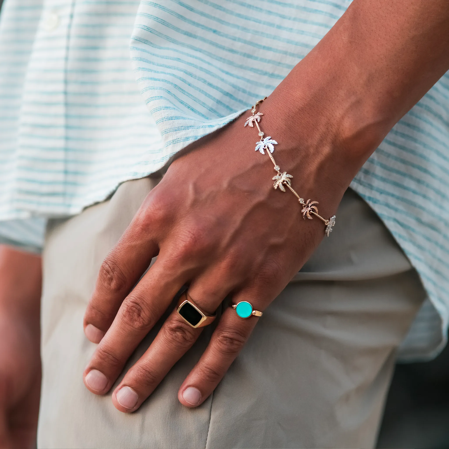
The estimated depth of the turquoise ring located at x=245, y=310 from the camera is 34.0 centimeters.
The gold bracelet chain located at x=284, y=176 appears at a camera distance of 34.6 centimeters.
